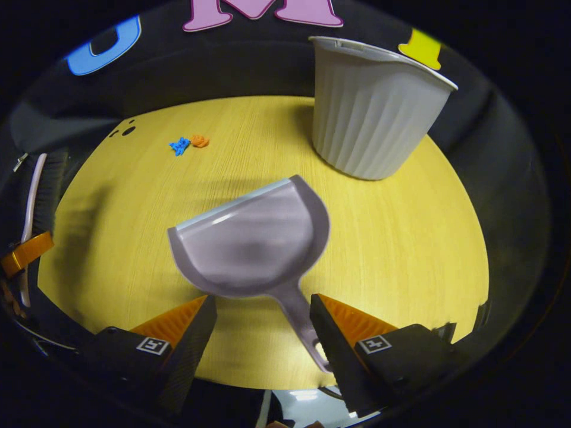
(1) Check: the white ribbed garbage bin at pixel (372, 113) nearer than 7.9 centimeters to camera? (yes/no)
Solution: no
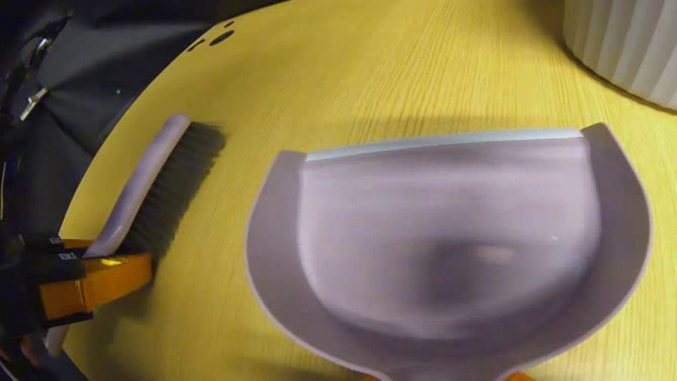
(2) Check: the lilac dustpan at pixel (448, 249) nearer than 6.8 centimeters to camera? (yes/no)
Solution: no
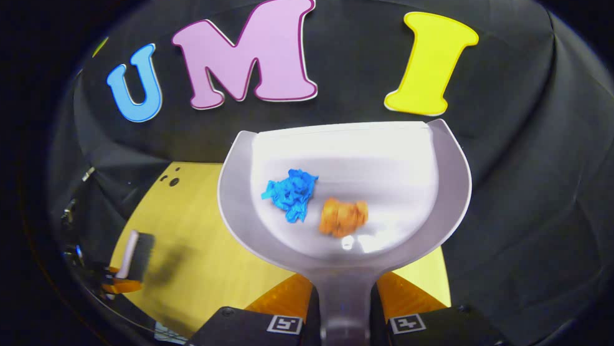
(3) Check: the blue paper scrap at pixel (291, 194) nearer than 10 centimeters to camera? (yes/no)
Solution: no
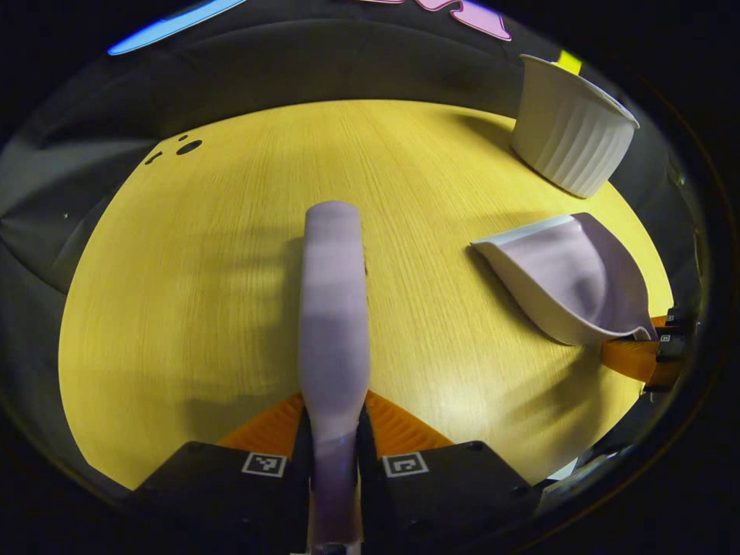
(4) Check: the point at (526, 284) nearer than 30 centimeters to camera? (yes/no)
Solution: yes
